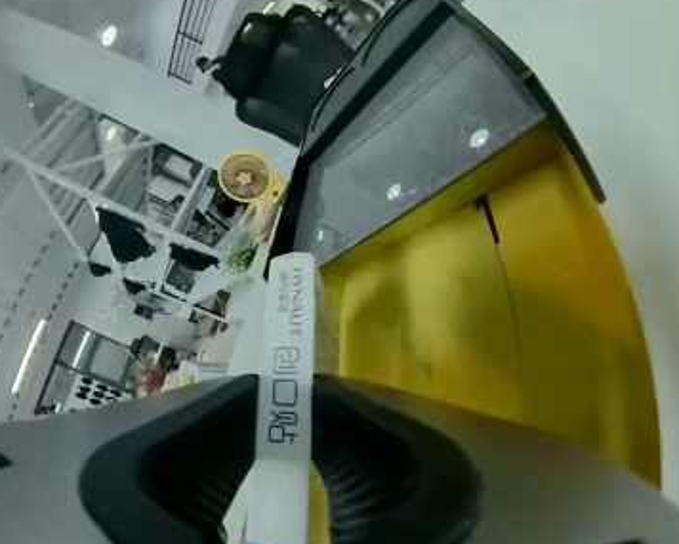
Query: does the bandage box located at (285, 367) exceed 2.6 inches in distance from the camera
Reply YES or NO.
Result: YES.
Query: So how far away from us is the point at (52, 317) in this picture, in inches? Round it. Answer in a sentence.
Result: It's 159 inches away.
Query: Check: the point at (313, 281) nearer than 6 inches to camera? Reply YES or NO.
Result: YES.
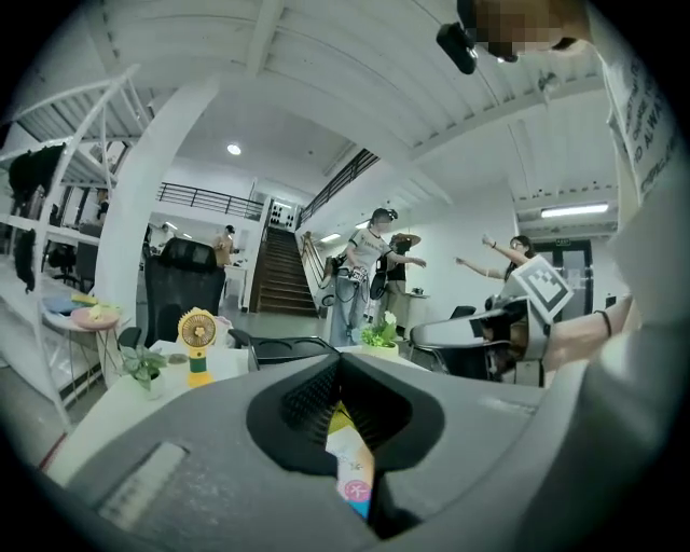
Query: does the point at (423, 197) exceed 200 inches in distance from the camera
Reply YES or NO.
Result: NO.
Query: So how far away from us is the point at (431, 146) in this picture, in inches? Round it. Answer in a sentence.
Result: It's 58 inches away.
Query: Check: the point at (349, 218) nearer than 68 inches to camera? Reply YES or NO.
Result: NO.
